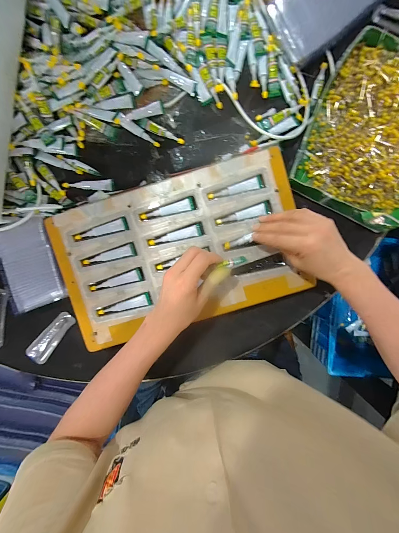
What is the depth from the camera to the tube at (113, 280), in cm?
37.4
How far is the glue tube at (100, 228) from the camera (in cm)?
37.1
